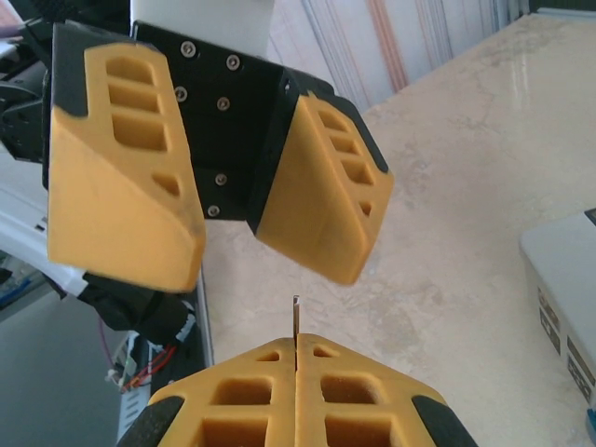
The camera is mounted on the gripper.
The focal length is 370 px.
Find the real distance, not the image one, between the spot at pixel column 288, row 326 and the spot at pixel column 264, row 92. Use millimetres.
327 mm.
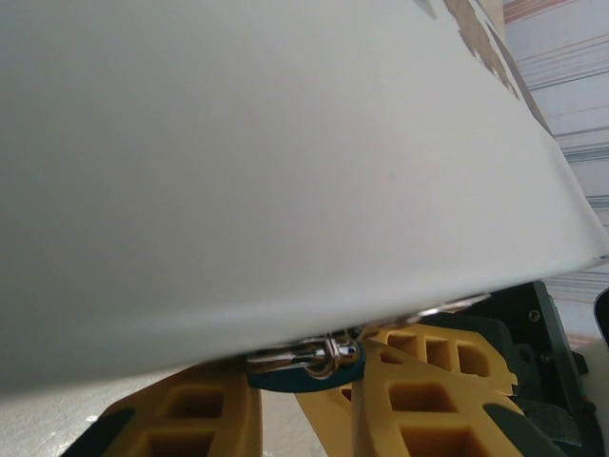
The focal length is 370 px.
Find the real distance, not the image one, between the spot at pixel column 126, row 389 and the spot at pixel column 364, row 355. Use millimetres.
120 mm.
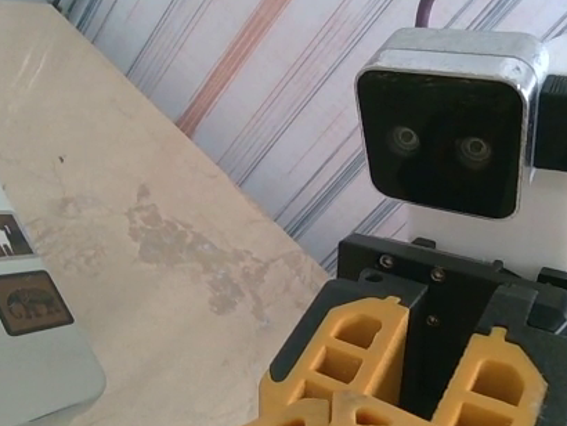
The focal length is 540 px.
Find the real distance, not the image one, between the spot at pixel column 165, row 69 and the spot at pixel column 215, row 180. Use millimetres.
208 mm.
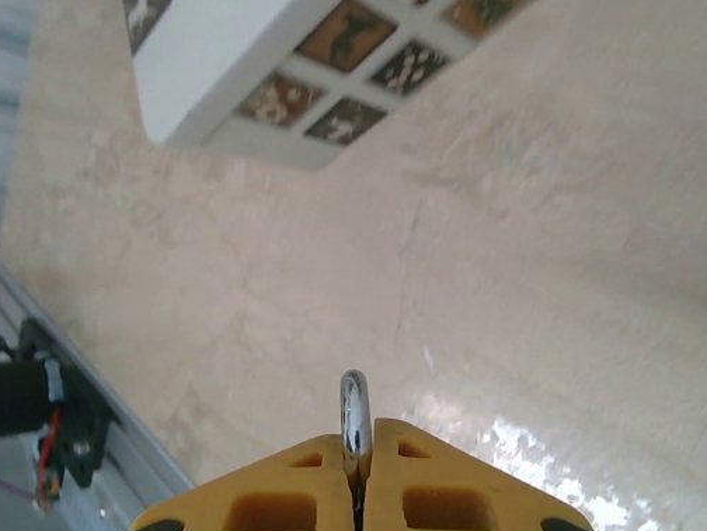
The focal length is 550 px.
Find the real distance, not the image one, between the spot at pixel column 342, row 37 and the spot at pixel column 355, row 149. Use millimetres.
73 mm.
